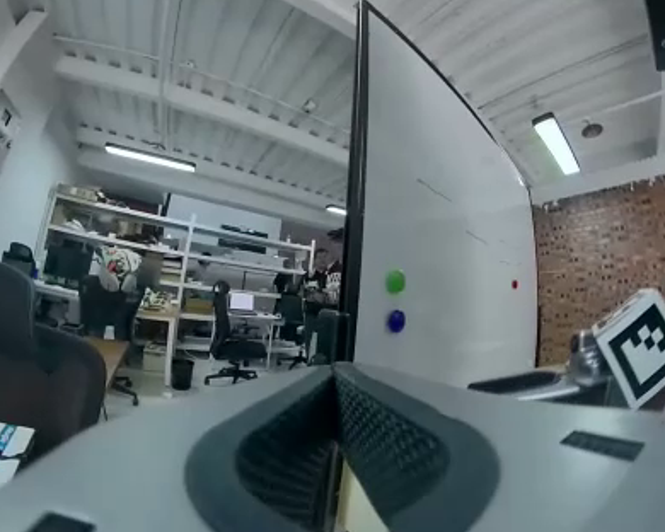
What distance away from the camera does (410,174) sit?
0.389m

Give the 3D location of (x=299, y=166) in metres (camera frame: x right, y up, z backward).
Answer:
(-0.528, 1.561, -3.819)

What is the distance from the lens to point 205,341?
12.638ft

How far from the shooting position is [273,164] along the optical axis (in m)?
3.815

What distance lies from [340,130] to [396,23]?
152.9 cm

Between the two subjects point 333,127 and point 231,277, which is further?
point 231,277

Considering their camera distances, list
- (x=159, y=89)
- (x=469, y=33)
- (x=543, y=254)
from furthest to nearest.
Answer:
(x=543, y=254) > (x=159, y=89) > (x=469, y=33)

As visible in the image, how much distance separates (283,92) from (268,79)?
0.227 metres

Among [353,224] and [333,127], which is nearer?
[353,224]

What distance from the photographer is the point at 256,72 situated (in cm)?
194.9

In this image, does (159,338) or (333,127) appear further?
(159,338)

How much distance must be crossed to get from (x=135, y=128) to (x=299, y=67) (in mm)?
2682

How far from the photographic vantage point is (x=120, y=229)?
318.4 cm

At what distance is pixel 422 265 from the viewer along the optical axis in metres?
0.390

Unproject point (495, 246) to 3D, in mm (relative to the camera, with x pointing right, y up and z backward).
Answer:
(450, 46, -641)

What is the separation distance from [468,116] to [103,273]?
234.9 cm

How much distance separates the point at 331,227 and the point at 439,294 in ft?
14.075

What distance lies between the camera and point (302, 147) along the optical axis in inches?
114.80

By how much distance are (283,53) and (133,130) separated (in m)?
2.713

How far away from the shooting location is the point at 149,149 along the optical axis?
3.230 meters

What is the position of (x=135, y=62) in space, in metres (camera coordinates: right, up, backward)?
(-1.954, 1.929, -1.683)

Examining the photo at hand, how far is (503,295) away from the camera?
26.04 inches

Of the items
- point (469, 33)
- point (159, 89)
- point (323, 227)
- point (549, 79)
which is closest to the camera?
point (469, 33)
